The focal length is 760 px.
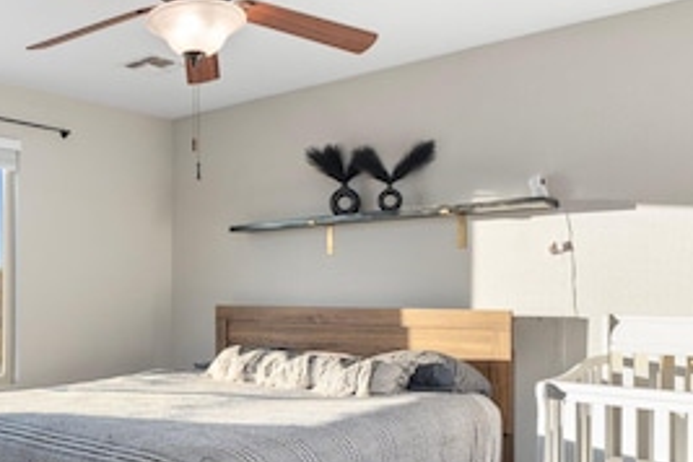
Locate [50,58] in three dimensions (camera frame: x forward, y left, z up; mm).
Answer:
(3824, 1534, 896)

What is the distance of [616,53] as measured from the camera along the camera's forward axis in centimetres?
378

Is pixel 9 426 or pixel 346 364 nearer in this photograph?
pixel 9 426

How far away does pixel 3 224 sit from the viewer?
423cm

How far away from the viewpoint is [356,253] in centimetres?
446

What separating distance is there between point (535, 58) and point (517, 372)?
1.51 m

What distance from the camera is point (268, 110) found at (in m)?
4.85

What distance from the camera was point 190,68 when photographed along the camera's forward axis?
2.57 meters

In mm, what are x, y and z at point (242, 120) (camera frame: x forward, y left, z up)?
(4969, 694, 702)

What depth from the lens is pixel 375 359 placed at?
12.2 feet

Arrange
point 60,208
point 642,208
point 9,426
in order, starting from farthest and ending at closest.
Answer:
1. point 60,208
2. point 642,208
3. point 9,426

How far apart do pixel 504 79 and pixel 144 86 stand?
1.97 metres

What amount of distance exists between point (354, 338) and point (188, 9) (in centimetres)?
241

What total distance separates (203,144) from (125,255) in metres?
0.92

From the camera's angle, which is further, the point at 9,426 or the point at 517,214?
the point at 517,214

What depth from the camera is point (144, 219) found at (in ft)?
16.6

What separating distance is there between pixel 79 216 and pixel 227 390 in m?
1.74

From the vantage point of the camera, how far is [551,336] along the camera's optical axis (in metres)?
3.89

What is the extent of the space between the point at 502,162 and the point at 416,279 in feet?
2.41

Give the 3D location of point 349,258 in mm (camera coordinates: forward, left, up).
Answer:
(4485, 12, -166)

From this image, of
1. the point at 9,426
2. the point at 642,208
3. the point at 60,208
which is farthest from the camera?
the point at 60,208

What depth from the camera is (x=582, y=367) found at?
126 inches
